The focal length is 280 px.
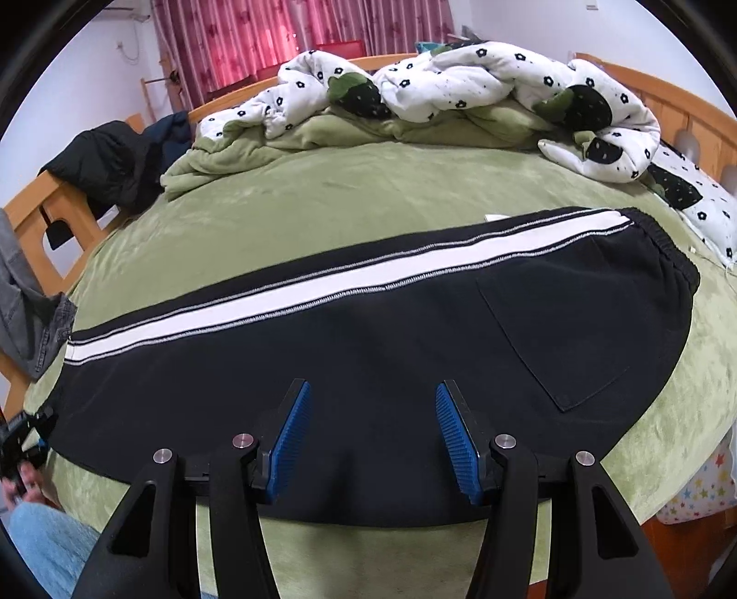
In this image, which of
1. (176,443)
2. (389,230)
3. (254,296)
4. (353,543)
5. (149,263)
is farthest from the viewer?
(149,263)

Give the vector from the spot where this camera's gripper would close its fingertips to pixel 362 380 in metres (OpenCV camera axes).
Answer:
(-0.009, 0.014, 0.082)

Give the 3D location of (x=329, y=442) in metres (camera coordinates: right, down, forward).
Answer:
(-0.031, 0.090, 0.183)

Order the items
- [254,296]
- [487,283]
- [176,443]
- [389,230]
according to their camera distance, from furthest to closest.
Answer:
[389,230] → [254,296] → [487,283] → [176,443]

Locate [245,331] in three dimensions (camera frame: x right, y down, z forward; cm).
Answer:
(-12.3, 1.7, 25.2)

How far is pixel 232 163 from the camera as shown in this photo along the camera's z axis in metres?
0.655

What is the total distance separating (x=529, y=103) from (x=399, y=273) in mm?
587

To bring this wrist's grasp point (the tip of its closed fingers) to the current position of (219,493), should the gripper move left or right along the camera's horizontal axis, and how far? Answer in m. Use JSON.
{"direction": "left", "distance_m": 0.038}

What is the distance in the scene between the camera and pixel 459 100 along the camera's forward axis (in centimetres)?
46.7

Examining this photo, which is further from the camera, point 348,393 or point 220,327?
point 220,327

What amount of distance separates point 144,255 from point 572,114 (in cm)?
101.3

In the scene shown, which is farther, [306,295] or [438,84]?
[438,84]

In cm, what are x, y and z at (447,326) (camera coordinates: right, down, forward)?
(6.2, 1.1, 23.0)

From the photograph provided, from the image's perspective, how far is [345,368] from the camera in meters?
0.219

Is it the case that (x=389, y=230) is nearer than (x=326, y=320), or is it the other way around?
(x=326, y=320)

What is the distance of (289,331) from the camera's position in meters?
0.247

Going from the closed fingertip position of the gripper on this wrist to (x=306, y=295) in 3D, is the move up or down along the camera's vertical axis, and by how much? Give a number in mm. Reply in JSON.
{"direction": "up", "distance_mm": 54}

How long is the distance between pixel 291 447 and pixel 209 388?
7.09 inches

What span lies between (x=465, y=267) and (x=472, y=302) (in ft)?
0.146

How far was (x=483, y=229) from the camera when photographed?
29.8 cm

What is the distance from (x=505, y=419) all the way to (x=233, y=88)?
2581mm

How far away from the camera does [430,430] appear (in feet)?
0.587

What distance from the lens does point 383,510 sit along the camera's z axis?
0.491 ft

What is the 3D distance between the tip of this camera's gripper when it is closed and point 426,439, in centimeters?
7.5

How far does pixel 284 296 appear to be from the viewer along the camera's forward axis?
272mm

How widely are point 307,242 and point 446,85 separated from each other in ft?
1.548

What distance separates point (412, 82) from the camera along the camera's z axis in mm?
468
